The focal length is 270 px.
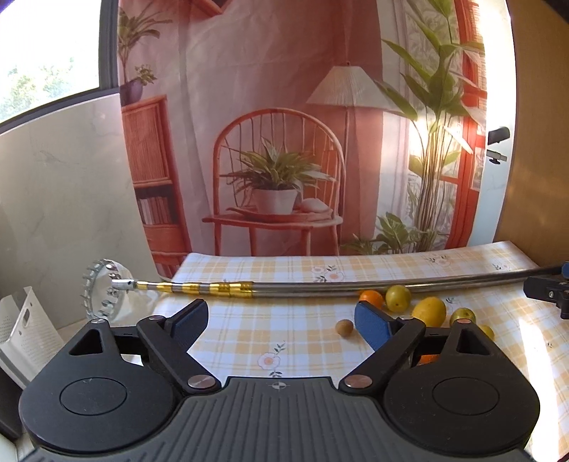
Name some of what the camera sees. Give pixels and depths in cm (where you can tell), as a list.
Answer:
- long telescopic metal pole [356, 284]: 44.9 cm
- white perforated basket [25, 327]
- small brown fruit [344, 326]: 37.6 cm

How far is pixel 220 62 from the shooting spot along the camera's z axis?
64.0cm

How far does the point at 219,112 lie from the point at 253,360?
2.226 ft

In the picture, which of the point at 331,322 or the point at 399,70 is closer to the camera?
the point at 331,322

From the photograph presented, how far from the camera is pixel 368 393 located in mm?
56

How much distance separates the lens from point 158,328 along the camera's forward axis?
8.8 centimetres

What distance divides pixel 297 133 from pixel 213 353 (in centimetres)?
62.2

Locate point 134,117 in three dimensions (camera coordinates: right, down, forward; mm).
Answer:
(-487, -415, 733)

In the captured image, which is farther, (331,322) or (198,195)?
(198,195)

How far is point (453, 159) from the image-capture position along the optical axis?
2.264ft

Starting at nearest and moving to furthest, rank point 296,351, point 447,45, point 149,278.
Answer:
point 296,351 < point 447,45 < point 149,278

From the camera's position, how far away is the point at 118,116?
2.896 ft

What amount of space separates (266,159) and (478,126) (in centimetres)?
70.9

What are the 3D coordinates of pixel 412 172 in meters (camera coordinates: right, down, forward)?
(0.415, -0.212, 0.738)

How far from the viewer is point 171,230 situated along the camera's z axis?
3.029 ft

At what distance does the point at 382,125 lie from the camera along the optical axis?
685mm

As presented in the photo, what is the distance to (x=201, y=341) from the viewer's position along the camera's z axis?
1.248 ft

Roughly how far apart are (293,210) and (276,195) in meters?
0.071
